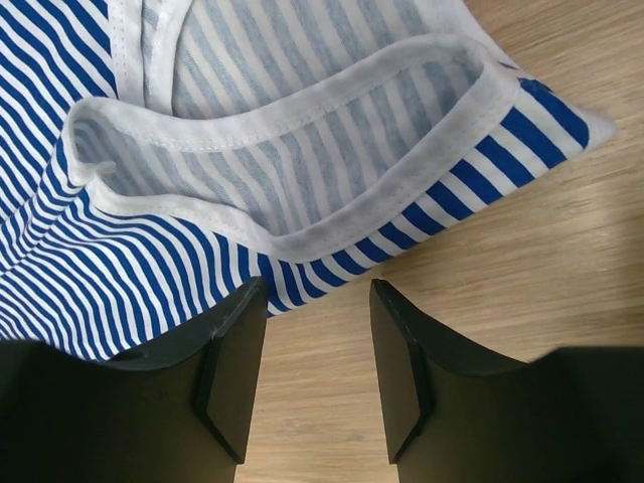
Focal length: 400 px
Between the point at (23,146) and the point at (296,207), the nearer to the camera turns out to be the point at (296,207).
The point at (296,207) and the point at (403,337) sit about 0.079 m from each other.
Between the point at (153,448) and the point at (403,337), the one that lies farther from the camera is the point at (403,337).
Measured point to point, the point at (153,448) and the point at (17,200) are 0.206 m apart.
